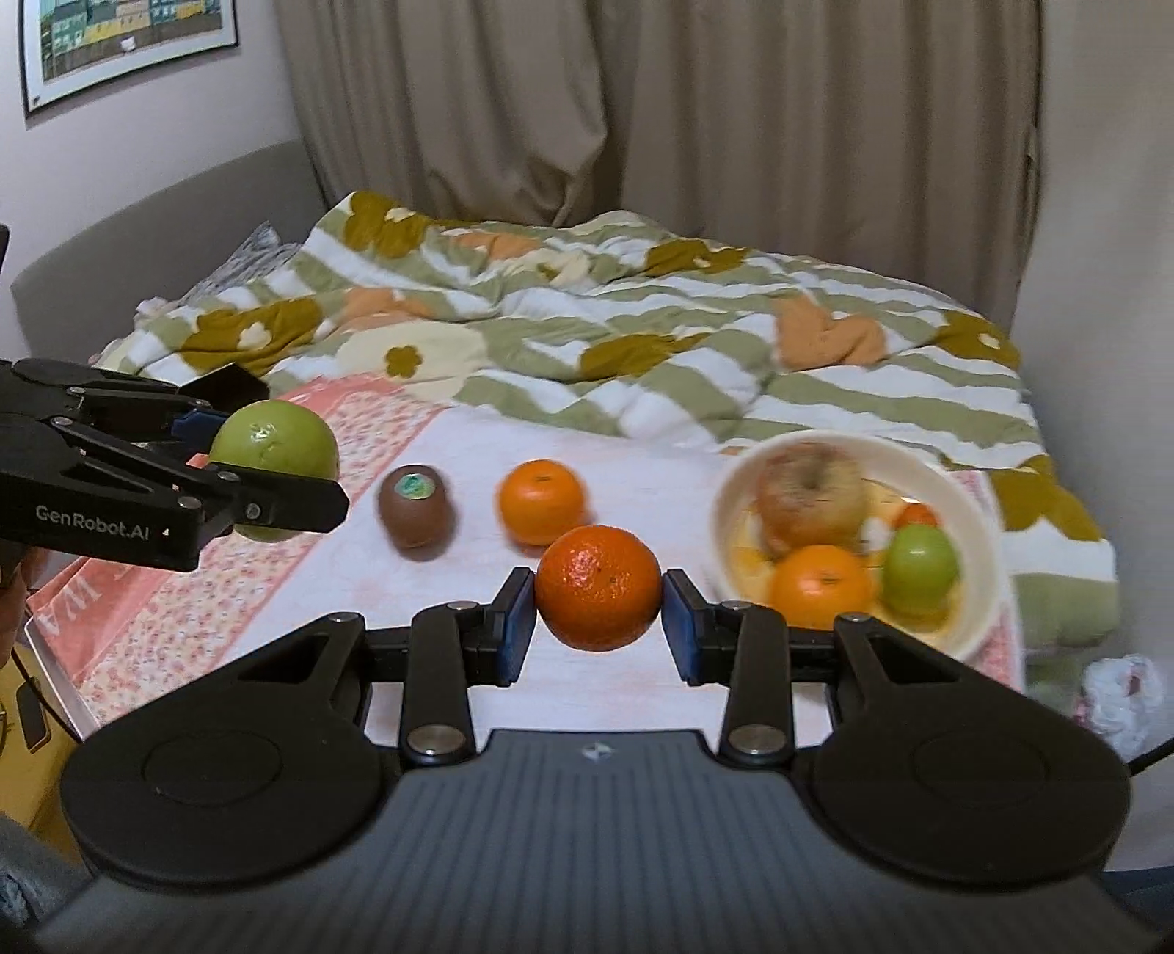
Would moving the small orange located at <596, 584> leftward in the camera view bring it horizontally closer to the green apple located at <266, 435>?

Yes.

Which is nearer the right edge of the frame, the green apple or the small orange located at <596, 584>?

The small orange.

